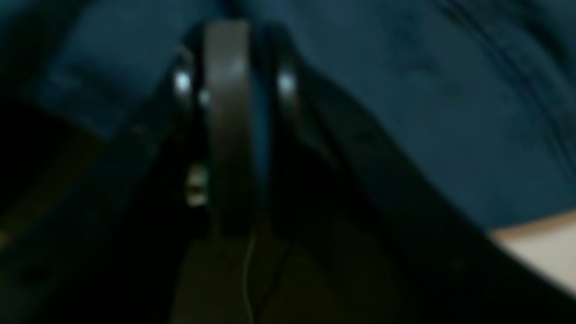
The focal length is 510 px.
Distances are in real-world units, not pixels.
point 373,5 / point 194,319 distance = 94.6 centimetres
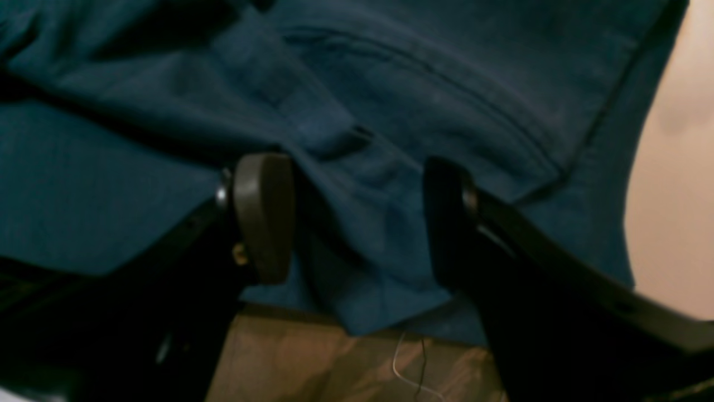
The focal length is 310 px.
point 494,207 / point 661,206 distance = 13.0 centimetres
